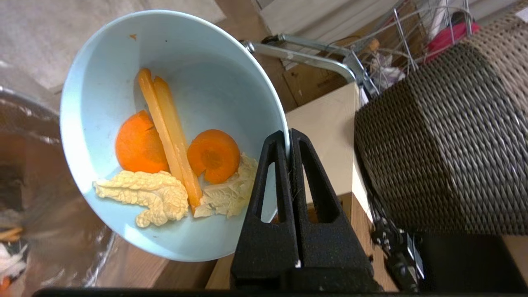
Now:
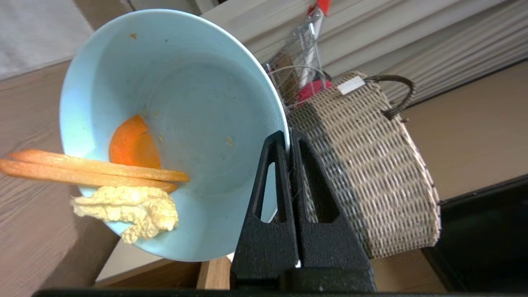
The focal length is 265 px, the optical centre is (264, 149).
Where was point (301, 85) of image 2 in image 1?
[431, 34]
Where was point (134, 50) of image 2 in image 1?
moved
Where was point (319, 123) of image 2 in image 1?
[483, 64]
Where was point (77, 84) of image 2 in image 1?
moved
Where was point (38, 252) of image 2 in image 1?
hidden
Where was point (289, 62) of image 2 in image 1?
[417, 8]
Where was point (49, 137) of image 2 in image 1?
hidden
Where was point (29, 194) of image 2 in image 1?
hidden
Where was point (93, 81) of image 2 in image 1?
moved
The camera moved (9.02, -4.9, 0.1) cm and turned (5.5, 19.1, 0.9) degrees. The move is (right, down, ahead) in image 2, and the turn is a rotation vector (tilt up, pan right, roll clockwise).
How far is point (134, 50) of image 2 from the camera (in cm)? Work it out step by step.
Same point in image 1: it moved, so can't triangulate
Depth by eye ≈ 14.3 cm
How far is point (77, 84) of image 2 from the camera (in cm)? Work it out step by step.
Same point in image 1: it moved, so can't triangulate
Depth by eye ≈ 14.1 cm
